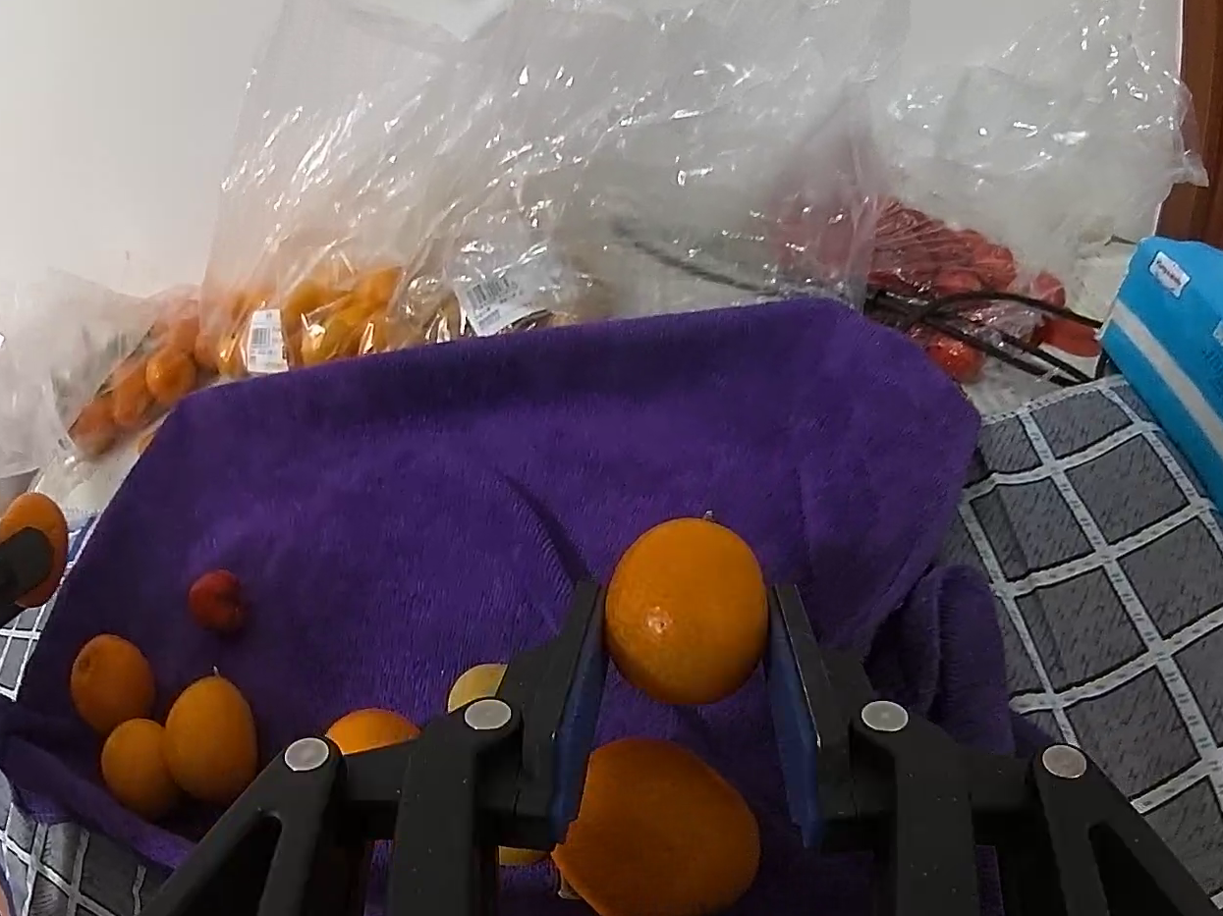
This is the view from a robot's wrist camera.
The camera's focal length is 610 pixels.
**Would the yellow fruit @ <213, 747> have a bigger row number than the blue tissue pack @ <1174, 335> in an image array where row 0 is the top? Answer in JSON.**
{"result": "yes"}

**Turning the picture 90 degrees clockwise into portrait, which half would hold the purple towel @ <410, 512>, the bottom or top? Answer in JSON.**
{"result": "top"}

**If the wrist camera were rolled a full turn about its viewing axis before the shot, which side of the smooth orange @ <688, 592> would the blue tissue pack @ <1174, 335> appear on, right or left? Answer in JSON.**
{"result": "right"}

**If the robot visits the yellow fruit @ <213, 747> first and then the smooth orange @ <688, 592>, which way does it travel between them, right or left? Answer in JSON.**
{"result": "right"}

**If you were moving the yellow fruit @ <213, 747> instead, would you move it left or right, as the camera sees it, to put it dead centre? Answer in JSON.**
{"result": "right"}

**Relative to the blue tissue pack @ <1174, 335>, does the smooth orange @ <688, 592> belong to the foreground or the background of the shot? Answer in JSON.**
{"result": "the foreground"}

